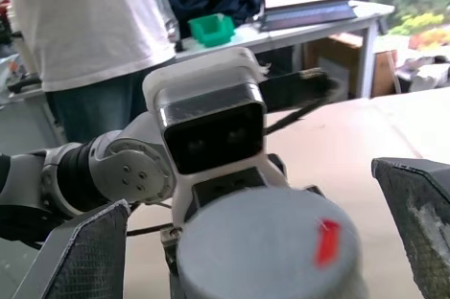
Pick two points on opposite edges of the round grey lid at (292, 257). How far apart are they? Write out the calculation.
Real span ~ 4.5 cm
Endpoints: (177, 257), (358, 257)
Span in pixels = 358 - 177 = 181 px
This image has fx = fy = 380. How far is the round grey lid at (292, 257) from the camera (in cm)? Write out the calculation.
Distance = focal length * real span / span in pixels = 380 * 4.5 / 181 = 9.4 cm
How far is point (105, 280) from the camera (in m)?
0.08
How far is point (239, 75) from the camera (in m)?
0.16
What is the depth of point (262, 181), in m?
0.16
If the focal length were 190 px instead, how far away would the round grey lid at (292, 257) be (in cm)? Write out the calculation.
Distance = focal length * real span / span in pixels = 190 * 4.5 / 181 = 4.7 cm
